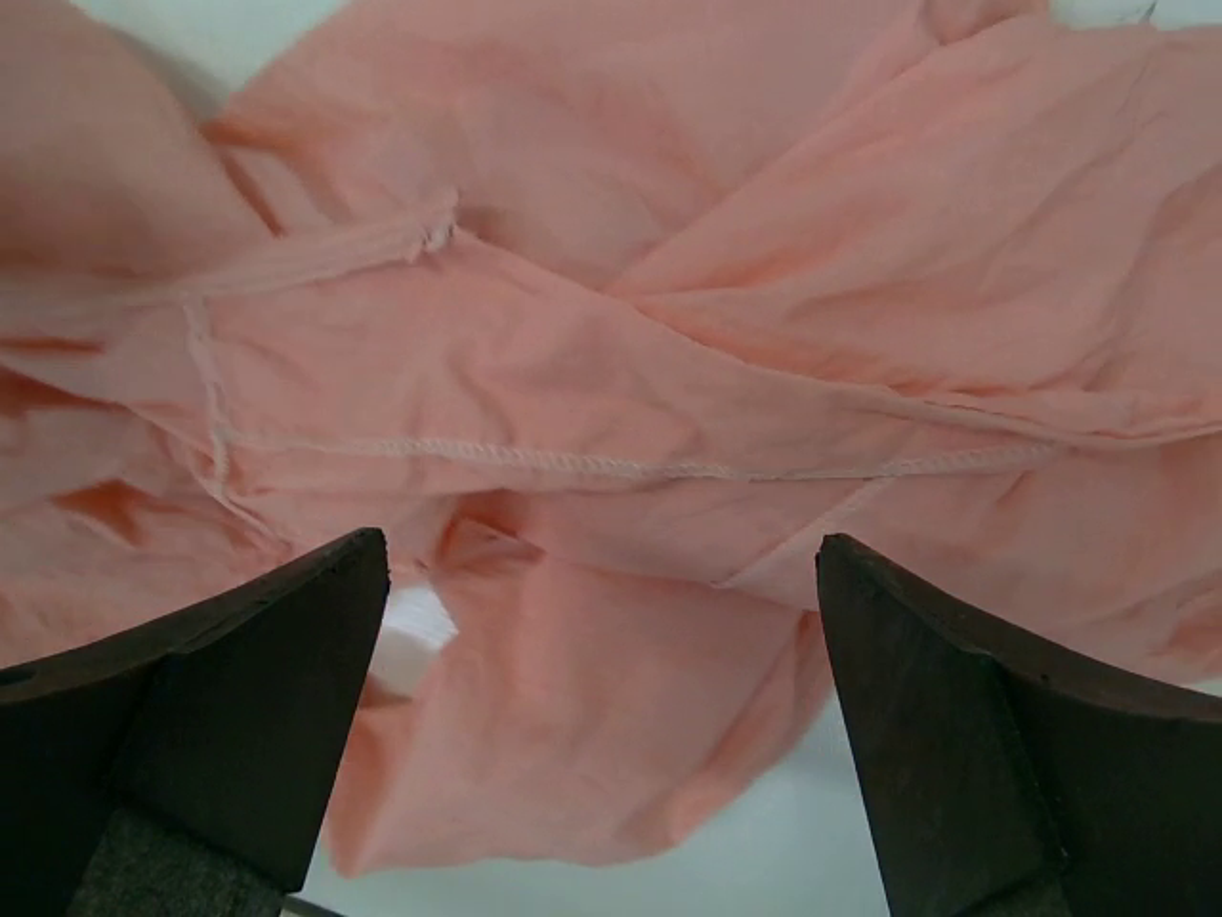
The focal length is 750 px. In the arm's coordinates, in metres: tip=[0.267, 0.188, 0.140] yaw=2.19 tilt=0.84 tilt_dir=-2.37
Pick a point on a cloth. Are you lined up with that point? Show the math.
Cloth: at (697, 287)
Spot straight below the gripper: (649, 510)
Gap right in the image: about 0.014 m
Gap up in the image: about 0.063 m
Image right, in the arm's axes = (cos(yaw), sin(yaw)) = (cos(2.19), sin(2.19)) = (-0.580, 0.814)
Image up, in the arm's axes = (-sin(yaw), cos(yaw)) = (-0.814, -0.580)
Move = gap right * image right + gap up * image up = 0.014 * (-0.580, 0.814) + 0.063 * (-0.814, -0.580) = (-0.059, -0.025) m
Target = tip + move = (0.267, 0.188) + (-0.059, -0.025) = (0.208, 0.163) m
Distance to move = sqrt((-0.059)^2 + (-0.025)^2) = 0.064 m
Lined up (within 0.02 m)? 0.064 >= 0.02, so no
